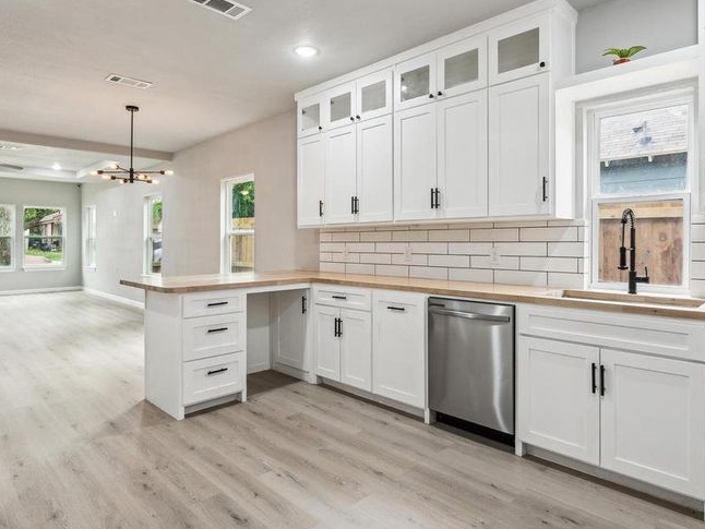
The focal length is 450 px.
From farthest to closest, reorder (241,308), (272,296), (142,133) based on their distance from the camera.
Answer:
1. (142,133)
2. (272,296)
3. (241,308)

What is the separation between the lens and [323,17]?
2.88 metres

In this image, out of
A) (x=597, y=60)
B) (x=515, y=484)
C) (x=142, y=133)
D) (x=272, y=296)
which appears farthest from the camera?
(x=142, y=133)

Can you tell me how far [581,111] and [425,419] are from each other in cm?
226

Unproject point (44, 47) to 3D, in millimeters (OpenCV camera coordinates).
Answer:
(-2270, -1602, 3302)

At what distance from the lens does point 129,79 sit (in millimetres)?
3960

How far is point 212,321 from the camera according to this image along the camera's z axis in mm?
3272

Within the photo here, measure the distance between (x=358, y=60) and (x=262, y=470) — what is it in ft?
9.88

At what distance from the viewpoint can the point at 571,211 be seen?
2.82m

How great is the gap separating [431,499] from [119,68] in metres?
3.90

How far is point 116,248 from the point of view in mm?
9251

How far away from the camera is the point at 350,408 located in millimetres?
3346

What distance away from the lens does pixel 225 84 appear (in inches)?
162

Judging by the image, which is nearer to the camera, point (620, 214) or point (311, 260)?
point (620, 214)

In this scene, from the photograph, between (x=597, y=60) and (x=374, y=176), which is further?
(x=374, y=176)

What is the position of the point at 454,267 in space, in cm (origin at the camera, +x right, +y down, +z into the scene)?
(80, 2, 349)

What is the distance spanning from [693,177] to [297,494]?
274cm

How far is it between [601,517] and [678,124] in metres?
2.16

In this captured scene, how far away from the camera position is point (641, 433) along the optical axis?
211 centimetres

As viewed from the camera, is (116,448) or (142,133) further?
(142,133)

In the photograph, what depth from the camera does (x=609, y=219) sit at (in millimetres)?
2816

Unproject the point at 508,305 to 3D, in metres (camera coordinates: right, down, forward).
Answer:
(0.89, 0.24, 2.57)

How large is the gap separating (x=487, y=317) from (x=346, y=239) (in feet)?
6.55
